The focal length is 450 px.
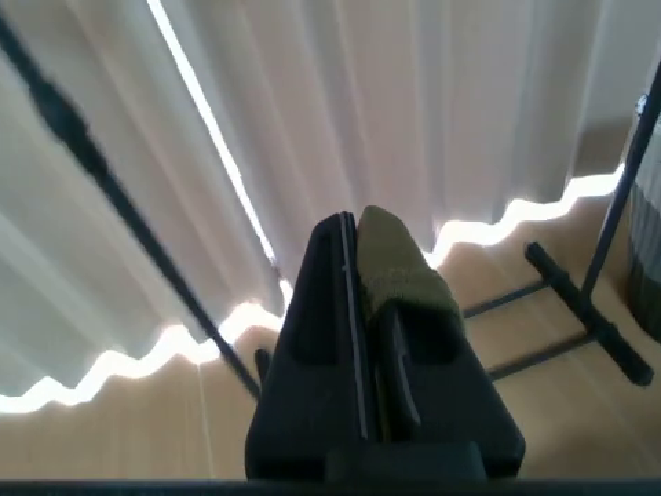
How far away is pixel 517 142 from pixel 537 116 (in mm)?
69

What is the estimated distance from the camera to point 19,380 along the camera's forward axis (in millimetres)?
1102

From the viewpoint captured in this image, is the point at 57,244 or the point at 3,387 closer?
the point at 57,244

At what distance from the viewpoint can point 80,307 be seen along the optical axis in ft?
3.294

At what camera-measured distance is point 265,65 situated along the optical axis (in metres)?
0.746

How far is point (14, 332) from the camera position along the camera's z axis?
982 mm

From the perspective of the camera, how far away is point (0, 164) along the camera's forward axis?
71.7 centimetres

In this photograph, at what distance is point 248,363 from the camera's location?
3.650 feet

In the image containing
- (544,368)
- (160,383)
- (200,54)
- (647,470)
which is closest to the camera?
(200,54)

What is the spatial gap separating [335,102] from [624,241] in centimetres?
78.3

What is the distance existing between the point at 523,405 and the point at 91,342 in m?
1.021

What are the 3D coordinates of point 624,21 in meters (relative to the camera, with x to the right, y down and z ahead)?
(0.586, -0.452, 0.895)

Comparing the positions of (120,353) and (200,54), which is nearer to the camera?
(200,54)

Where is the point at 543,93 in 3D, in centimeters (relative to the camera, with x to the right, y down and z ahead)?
(45.5, -33.3, 96.3)

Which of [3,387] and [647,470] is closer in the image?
[647,470]

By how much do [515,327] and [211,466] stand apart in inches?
29.70

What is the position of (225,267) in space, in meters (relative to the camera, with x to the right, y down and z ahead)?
(-0.250, 0.046, 1.057)

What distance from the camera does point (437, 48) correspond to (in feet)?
2.673

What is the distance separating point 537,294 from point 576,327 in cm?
11.4

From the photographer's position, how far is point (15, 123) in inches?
26.91

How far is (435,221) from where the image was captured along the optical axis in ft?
3.704

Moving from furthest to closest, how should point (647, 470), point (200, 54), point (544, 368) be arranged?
point (544, 368)
point (647, 470)
point (200, 54)

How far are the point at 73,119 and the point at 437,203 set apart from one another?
844 millimetres
